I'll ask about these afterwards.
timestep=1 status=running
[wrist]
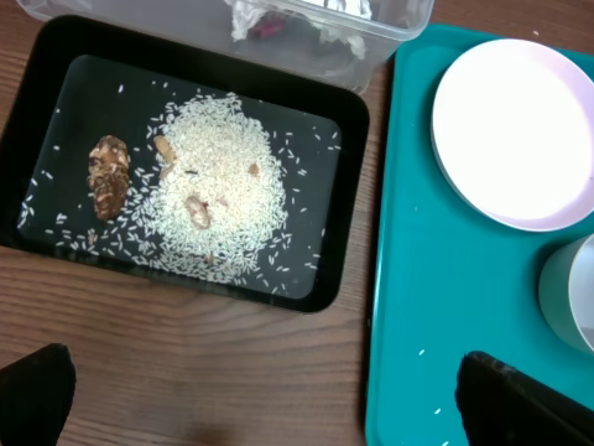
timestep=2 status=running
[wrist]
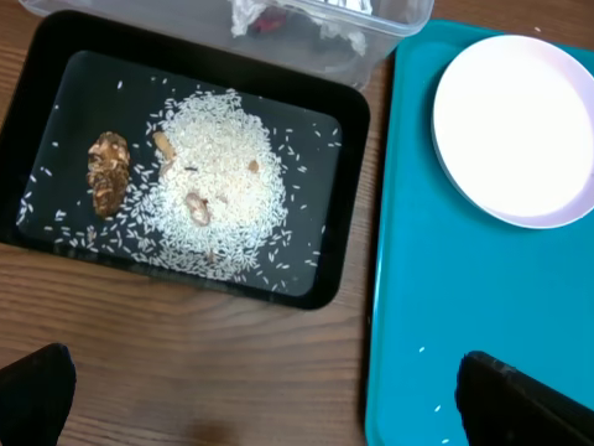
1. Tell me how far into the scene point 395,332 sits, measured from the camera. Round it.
Around 0.35 metres.
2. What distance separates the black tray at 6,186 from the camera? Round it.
Around 0.29 metres.
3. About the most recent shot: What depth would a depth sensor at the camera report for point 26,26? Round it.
Around 0.33 metres.
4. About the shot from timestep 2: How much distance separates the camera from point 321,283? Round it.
Around 0.33 metres.
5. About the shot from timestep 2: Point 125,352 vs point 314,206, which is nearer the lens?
Point 125,352.
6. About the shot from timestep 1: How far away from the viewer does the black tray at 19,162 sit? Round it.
Around 0.30 metres.
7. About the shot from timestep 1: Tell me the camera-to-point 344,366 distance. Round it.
Around 0.34 metres.
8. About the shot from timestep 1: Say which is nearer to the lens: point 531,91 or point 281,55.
Point 281,55.
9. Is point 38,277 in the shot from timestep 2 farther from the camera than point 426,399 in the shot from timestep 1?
No.
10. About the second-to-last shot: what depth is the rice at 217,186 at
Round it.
Around 0.33 metres.
